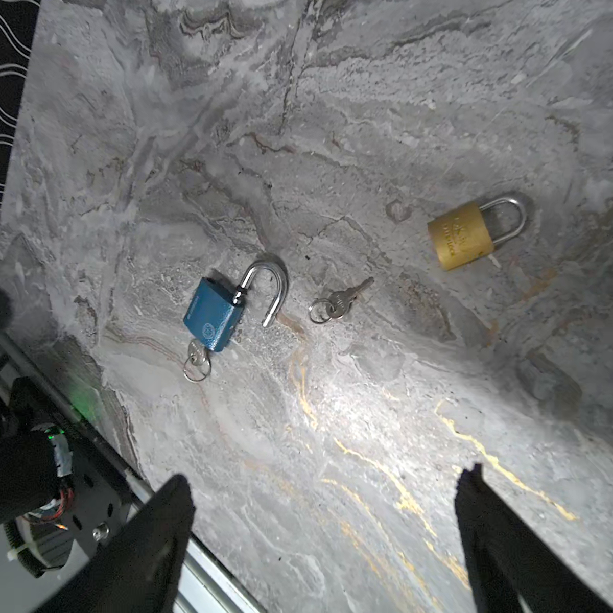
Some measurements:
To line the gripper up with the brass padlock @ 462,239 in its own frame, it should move 67 millimeters to the right and 38 millimeters up.
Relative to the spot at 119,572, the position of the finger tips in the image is higher.
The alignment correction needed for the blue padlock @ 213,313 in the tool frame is 71 millimeters to the left and 24 millimeters down.
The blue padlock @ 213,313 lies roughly 158 millimeters from the fingertips.
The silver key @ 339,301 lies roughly 117 millimeters from the fingertips.
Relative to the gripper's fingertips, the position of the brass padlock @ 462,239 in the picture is higher.
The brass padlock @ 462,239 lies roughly 121 millimeters from the fingertips.
